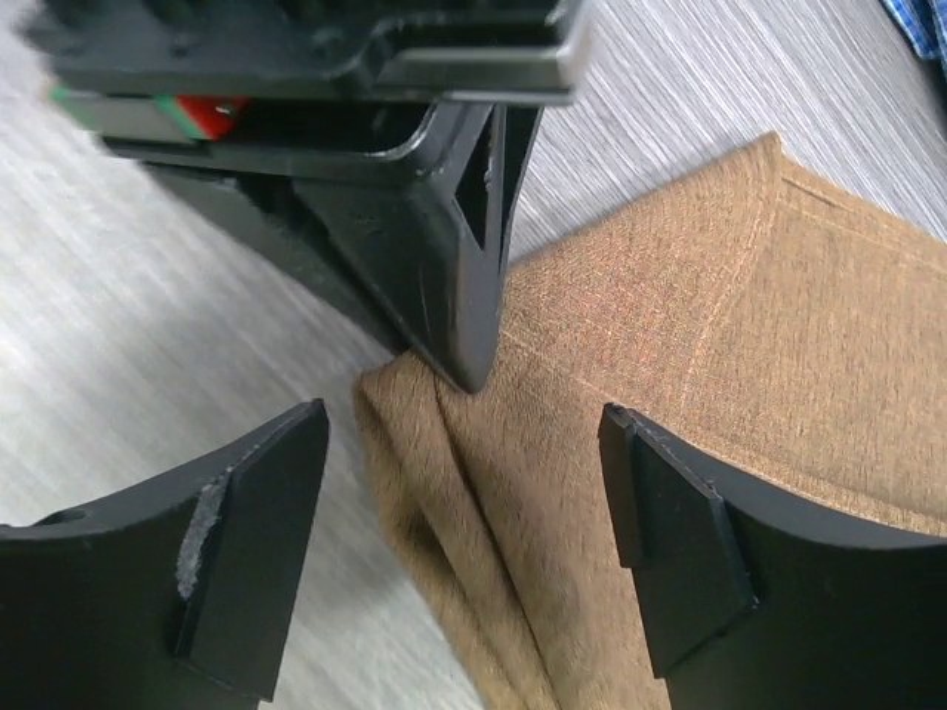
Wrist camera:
- the blue checked cloth at (922, 37) lateral position vs fingertips: right 22.3 cm
- the blue checked cloth at (922, 37) distance from lens: 28.4 cm
